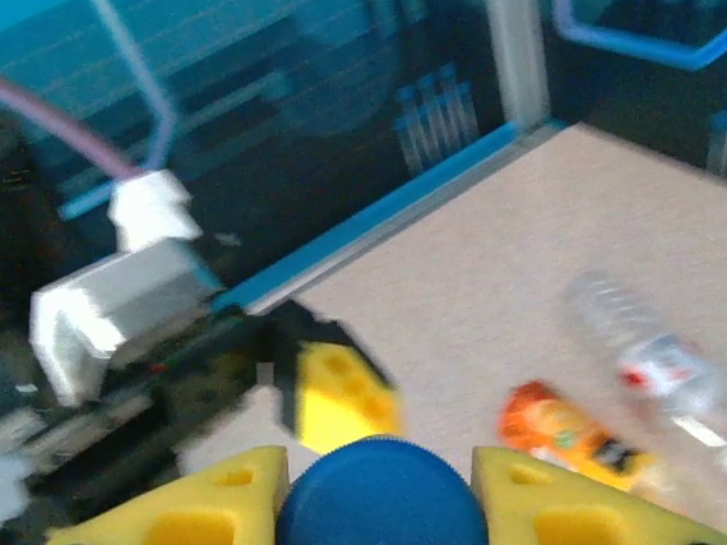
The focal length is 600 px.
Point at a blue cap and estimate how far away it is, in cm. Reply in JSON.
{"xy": [381, 533], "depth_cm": 7.0}
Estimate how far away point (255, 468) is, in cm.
8.2
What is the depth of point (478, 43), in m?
0.87
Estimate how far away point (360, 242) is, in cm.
85.8
